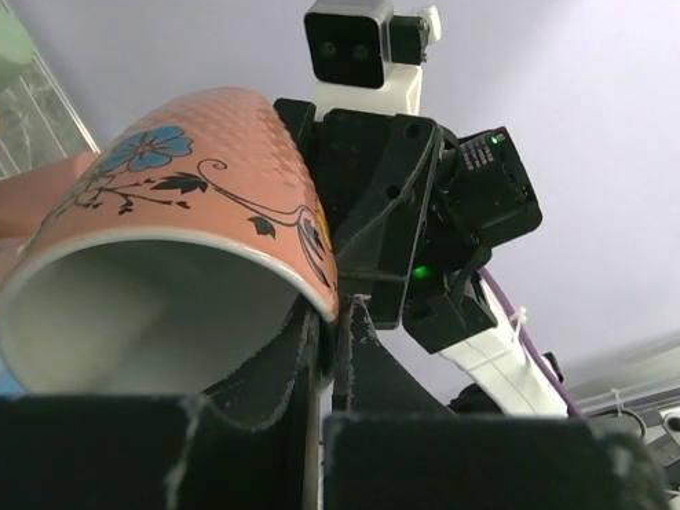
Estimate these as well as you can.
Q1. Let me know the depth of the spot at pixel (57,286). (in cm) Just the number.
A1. 14.3

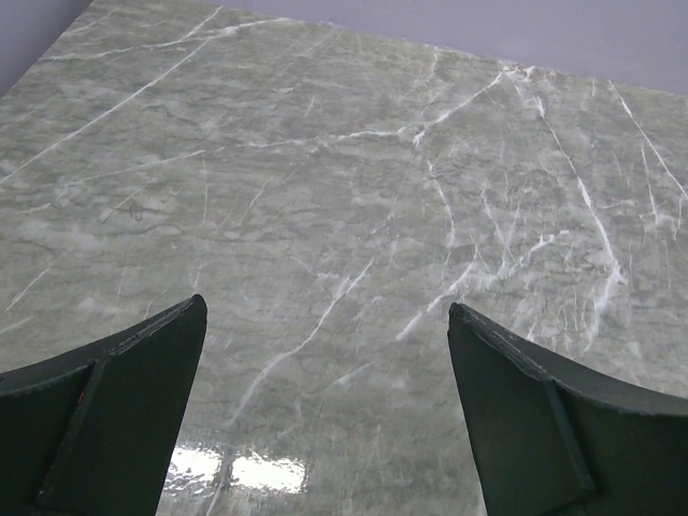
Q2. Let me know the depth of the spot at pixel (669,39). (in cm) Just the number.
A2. 41.6

